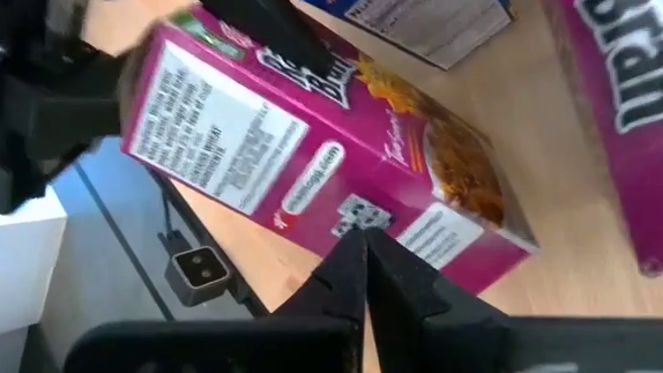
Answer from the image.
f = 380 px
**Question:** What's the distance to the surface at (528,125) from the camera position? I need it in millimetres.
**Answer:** It's 175 mm away.

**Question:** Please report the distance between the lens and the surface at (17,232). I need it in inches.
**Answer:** Its depth is about 104.7 in.

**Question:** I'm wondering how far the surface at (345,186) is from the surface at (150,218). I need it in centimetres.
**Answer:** That's roughly 224.0 cm.

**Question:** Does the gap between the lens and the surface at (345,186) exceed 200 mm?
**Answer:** no

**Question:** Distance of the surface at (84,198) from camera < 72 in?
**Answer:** no

